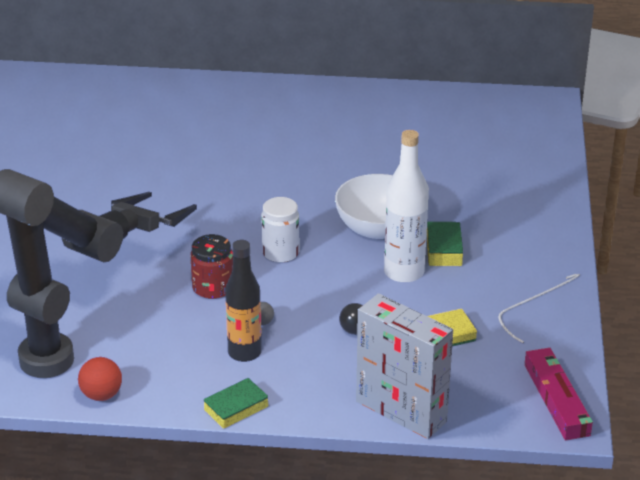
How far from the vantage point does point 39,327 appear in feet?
8.574

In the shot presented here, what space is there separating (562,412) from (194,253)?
722mm

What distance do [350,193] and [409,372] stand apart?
0.641 meters

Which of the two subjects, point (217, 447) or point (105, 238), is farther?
point (217, 447)

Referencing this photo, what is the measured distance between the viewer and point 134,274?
2.899m

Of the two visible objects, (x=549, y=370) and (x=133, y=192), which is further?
(x=133, y=192)

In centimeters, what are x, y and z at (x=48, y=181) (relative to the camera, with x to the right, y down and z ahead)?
(-55.4, -11.9, 315.2)

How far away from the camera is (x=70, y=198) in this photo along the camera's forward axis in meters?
3.103

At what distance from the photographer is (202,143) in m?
3.271

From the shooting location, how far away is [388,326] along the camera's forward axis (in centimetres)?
246.7

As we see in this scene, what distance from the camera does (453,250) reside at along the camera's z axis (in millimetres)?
2904

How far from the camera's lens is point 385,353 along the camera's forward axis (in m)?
2.504

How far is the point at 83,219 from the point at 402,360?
1.937 ft

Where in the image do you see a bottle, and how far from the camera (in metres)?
[406, 215], 2.794 metres

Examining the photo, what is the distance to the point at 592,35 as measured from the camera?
13.044 feet

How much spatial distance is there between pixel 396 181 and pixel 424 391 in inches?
17.91

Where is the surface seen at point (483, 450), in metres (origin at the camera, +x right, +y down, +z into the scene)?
(0.267, 0.344, 2.527)
